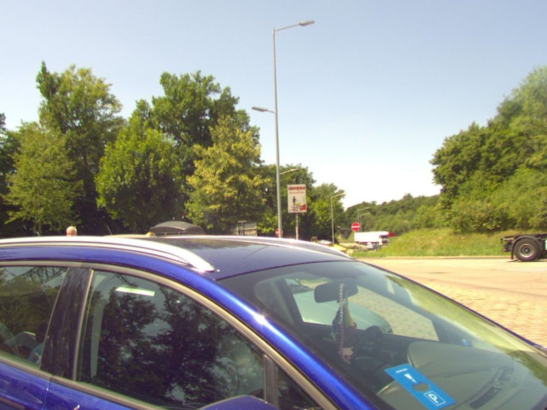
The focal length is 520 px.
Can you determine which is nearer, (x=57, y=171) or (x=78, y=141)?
(x=57, y=171)

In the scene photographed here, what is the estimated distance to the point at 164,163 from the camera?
3435 centimetres

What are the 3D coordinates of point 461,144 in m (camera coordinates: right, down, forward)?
(16.88, -5.32, 51.16)

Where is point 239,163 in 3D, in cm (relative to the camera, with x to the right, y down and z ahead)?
(-168, -191, 2480)

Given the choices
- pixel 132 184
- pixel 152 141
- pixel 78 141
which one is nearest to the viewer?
pixel 132 184

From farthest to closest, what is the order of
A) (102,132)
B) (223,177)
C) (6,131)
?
(102,132) > (6,131) > (223,177)

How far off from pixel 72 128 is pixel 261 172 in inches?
1084

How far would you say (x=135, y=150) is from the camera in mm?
34094

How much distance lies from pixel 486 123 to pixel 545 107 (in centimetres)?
671

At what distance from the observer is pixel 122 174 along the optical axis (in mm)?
34338

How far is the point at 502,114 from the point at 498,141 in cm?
425

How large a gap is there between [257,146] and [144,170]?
12.2m

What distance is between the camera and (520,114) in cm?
5193

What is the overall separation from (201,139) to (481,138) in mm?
37083

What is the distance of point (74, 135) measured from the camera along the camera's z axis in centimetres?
4192

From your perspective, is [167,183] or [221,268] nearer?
[221,268]

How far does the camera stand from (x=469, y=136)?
168 ft

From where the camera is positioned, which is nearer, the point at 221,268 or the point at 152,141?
the point at 221,268

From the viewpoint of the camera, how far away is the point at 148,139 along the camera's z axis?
34811 millimetres

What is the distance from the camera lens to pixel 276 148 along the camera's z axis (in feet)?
90.6

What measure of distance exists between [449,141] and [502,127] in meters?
4.62

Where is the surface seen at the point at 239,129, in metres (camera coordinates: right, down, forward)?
(-1.73, -3.53, 25.42)

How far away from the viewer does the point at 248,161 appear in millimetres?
24670
